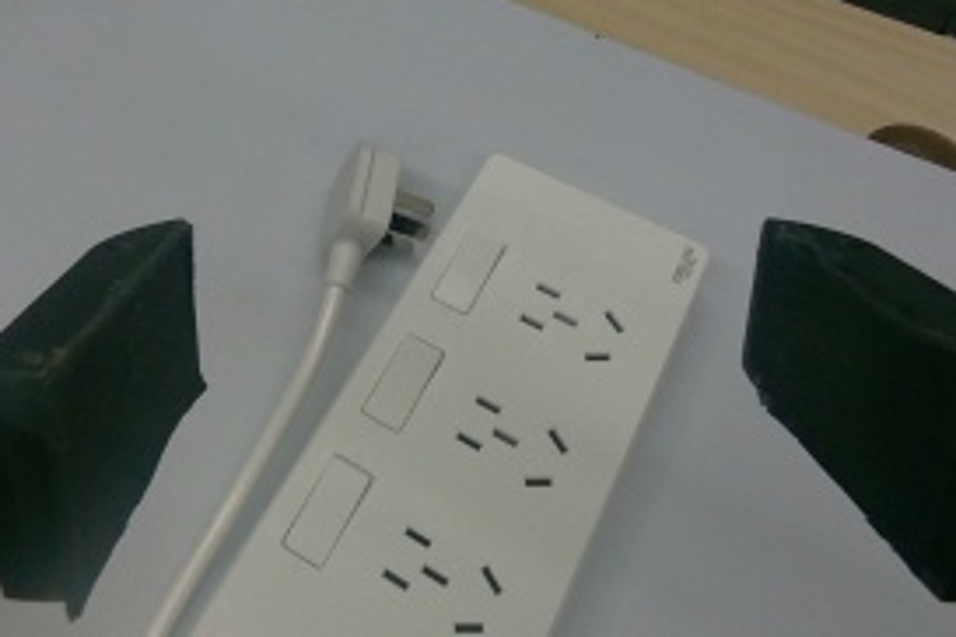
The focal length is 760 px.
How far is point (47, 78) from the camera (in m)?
0.336
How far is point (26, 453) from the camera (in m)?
0.065
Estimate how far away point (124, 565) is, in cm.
23.7
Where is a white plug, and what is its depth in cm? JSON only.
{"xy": [372, 208], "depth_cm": 26.0}
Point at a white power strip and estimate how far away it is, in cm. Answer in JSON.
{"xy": [485, 418], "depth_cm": 23.1}
